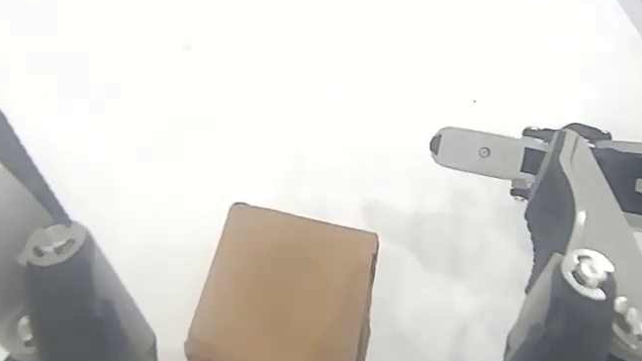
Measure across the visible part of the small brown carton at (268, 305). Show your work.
Physical span ≈ 8.2 cm
Endpoints: (202, 290), (369, 328)
Span in pixels = √((369 - 202)² + (328 - 290)²) = 171 px
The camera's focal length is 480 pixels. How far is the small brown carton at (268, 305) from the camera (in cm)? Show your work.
Depth = focal length · physical span / span in pixels = 480 · 8.2 / 171 = 23.0 cm
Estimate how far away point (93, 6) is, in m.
0.417
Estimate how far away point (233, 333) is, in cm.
21.8
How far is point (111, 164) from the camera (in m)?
0.342
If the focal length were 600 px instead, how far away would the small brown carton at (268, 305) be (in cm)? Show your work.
Depth = focal length · physical span / span in pixels = 600 · 8.2 / 171 = 28.8 cm
